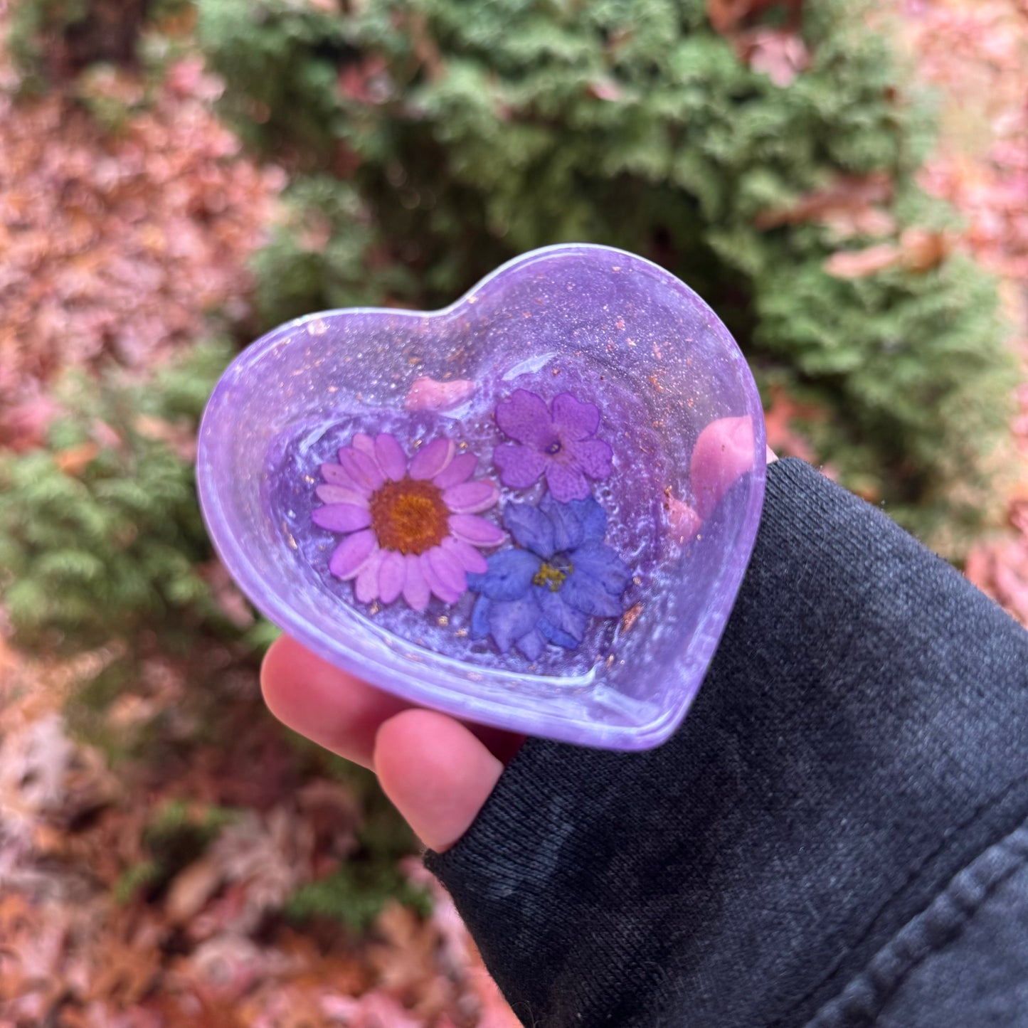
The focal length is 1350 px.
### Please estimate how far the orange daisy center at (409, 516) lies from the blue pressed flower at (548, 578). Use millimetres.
27 mm

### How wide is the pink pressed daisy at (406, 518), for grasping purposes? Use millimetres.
33 mm

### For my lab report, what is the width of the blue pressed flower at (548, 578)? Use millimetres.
30 mm

